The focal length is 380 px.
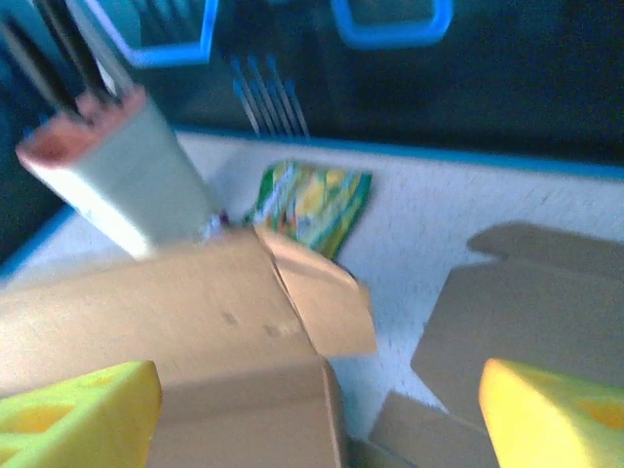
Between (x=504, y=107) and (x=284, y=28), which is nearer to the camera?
(x=504, y=107)

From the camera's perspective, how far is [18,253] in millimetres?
704

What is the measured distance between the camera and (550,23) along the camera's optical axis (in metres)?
0.344

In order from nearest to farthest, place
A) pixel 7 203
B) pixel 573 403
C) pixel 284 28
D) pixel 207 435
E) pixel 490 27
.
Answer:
pixel 573 403 → pixel 207 435 → pixel 490 27 → pixel 284 28 → pixel 7 203

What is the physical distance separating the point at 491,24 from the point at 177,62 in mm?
506

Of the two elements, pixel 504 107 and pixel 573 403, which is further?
pixel 504 107

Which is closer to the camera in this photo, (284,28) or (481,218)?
(481,218)

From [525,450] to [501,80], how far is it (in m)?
0.422

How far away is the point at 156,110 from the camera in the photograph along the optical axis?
42.4 cm

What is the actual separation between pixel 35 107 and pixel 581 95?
833 millimetres

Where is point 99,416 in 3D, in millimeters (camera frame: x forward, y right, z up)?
(70, -40, -33)

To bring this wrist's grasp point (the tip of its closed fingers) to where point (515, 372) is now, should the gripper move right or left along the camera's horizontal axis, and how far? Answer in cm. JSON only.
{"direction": "right", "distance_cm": 4.1}

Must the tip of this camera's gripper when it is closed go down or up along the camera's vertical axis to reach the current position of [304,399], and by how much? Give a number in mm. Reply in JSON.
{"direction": "down", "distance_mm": 107}

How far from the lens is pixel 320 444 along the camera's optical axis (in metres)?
0.314

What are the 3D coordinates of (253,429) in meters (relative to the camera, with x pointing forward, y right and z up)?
(0.339, -0.054, -0.171)

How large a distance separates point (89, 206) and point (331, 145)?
1.131ft

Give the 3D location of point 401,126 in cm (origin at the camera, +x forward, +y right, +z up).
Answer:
(52.0, 12.0, 15.3)

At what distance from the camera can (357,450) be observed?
0.312 meters

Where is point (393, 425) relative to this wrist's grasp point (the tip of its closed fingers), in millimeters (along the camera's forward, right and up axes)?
(222, 65, -121)

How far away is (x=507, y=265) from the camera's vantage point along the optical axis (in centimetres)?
37.1

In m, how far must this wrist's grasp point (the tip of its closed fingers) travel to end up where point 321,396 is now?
0.259

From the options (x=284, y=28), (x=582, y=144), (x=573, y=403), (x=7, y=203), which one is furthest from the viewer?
(x=7, y=203)

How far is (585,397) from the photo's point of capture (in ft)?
0.232

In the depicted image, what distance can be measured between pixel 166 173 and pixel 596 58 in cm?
45.2

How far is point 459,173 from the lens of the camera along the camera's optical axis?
0.465 m

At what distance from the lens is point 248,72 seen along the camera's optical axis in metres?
0.589

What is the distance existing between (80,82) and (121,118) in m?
0.053
